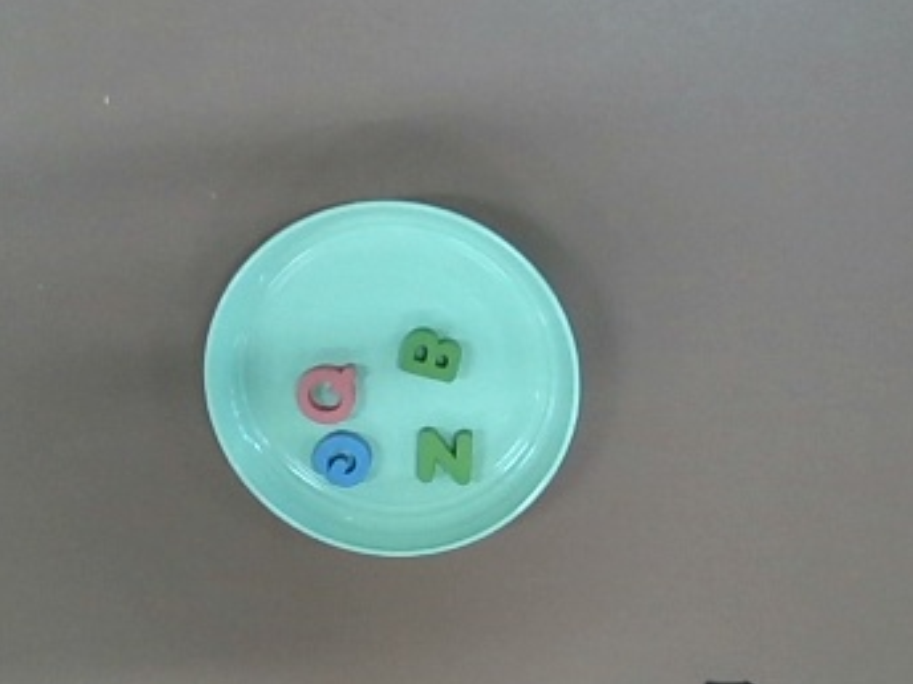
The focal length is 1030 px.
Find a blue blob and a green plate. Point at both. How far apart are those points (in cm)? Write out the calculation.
Blue blob: pixel (341, 459), depth ≈ 57.1 cm
Green plate: pixel (404, 292), depth ≈ 54.7 cm
Gap in the image plane ≈ 9.9 cm
Depth gap = 57.1 − 54.7 = 2.4 cm
Straight-line distance = √(gap in the image plane² + depth gap²) = √(9.9² + 2.4²) = 10.2 cm
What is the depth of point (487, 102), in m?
0.52
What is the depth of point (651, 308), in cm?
54.7
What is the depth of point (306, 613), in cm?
61.0
